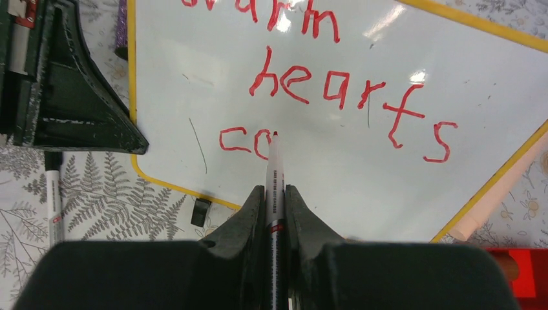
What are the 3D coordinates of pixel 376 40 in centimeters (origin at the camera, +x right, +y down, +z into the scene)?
(6.4, -7.5, 17.7)

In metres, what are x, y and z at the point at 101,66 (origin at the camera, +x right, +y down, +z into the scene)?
(-0.197, -0.103, 0.312)

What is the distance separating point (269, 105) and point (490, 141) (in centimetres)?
16.4

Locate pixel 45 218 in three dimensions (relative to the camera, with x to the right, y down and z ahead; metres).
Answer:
(-0.229, 0.060, 0.273)

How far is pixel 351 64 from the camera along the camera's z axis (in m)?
0.187

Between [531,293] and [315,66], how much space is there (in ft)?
1.119

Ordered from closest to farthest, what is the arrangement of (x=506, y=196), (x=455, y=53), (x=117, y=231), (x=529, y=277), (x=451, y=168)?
(x=455, y=53) < (x=451, y=168) < (x=117, y=231) < (x=529, y=277) < (x=506, y=196)

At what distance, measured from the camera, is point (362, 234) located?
27.2 centimetres

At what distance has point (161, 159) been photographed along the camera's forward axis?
10.10 inches

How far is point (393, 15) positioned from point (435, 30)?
0.028 m

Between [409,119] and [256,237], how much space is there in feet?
0.539

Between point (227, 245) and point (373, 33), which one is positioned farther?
point (373, 33)

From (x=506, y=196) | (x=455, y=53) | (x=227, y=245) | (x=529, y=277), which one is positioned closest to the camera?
(x=227, y=245)

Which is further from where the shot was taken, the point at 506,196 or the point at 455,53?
the point at 506,196

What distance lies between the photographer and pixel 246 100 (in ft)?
0.695

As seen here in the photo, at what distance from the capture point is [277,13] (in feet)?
0.578

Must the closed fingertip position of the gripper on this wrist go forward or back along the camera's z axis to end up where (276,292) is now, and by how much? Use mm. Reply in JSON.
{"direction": "back", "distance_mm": 62}

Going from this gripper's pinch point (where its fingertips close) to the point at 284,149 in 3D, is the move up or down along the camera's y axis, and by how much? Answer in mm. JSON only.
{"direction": "up", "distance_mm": 26}

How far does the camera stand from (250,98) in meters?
0.211

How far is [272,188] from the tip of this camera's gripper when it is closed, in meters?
0.011

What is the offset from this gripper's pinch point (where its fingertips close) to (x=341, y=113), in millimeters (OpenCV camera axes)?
(49, -52, 58)

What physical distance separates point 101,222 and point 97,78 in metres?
0.147

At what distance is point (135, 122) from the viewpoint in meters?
0.237

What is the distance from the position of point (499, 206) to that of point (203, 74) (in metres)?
0.365

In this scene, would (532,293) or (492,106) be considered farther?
(532,293)

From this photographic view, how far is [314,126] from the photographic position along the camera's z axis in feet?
0.708

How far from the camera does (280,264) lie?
0.100 metres
